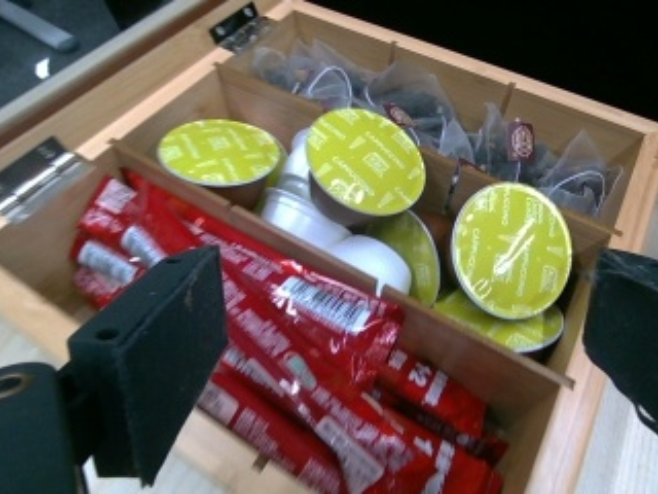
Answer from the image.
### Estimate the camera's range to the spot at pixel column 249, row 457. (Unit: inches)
approximately 5.2 in

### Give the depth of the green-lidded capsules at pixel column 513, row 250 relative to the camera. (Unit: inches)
approximately 6.7 in

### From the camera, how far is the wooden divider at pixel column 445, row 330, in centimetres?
approximately 15.6 cm

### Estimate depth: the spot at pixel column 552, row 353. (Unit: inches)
approximately 6.6 in

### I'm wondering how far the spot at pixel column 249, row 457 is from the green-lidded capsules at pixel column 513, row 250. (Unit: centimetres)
approximately 11.9 cm

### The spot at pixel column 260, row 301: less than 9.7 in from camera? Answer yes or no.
yes

